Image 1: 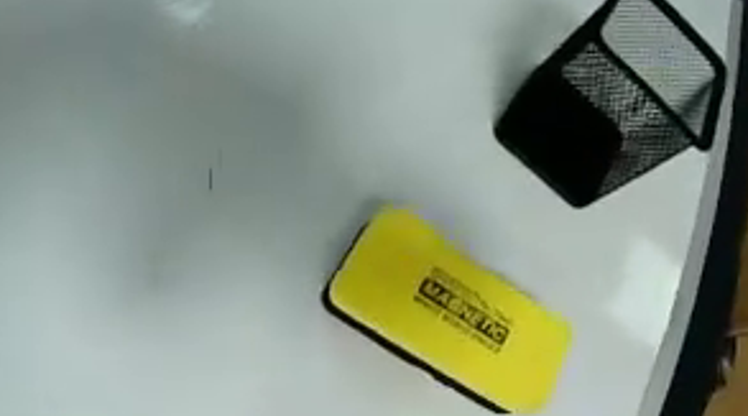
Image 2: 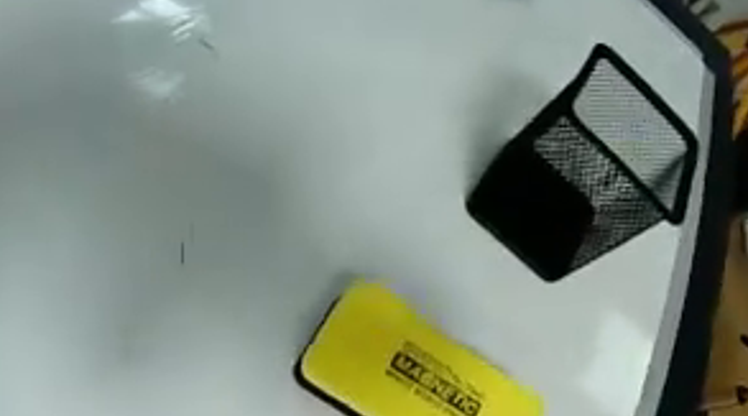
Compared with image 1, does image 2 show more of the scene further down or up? up
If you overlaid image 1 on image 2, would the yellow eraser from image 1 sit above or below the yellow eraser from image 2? above
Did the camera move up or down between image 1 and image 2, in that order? up
